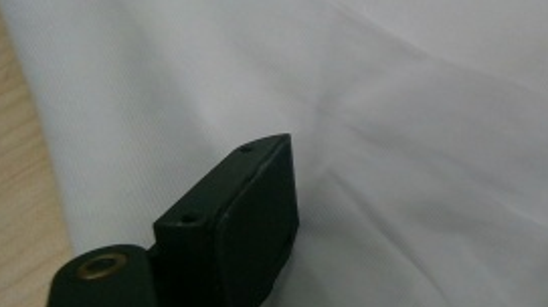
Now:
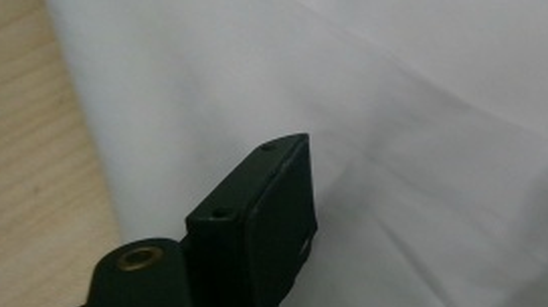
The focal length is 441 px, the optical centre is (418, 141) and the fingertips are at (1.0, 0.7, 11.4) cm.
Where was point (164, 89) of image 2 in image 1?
[116, 58]
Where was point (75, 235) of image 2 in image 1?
[19, 207]
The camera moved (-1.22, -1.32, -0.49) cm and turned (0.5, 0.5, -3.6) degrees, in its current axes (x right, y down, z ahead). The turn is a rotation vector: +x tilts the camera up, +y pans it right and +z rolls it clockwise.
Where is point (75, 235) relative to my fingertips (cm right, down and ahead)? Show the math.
Same point in image 1: (19, 207)
Lens distortion: small
With the camera's turn undone = (19, 207) rotated by (-0.5, -0.5, 3.6) degrees = (8, 186)
Parallax in x = 8 - 75 = -67 px
Pixels from centre = 8 - 418 = -410 px
Depth = (focal length * move right - pixels from centre * move ahead) / parallax = (441 * (-1.22) - (-410) * (-0.49)) / (-67) = (-538.02 - 200.9) / (-67) = -738.92 / (-67) = 11.0 cm
Right of the camera: about -8.7 cm
Down from the camera: about 2.4 cm
Offset = (right, down, depth) - fingertips = (-8.7, 2.4, 11.0) - (1.0, 0.7, 11.4) = (-9.7, 1.7, -0.4) cm
Is that point where the fingertips would close? no
